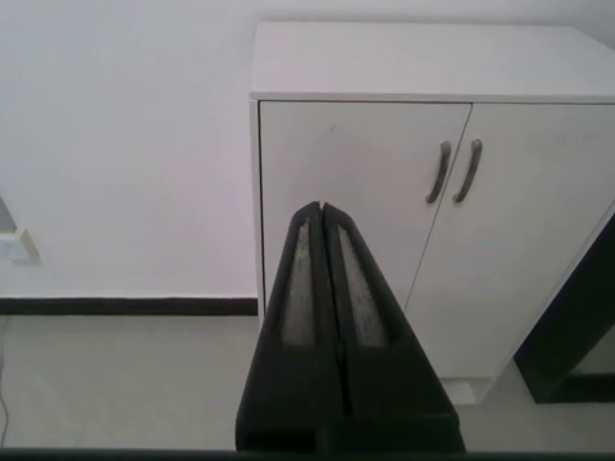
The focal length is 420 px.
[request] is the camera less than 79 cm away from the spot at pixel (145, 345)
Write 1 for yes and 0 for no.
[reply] 0
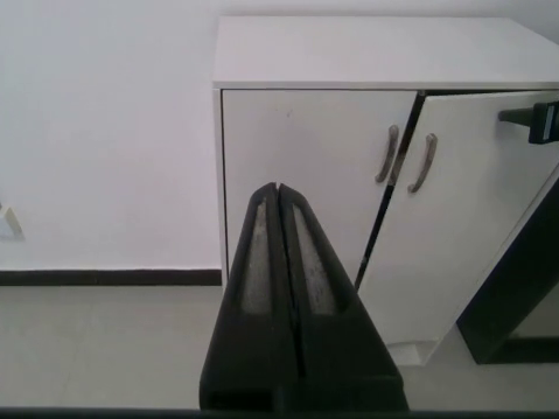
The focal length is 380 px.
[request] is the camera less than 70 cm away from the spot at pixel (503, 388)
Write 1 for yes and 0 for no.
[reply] 0
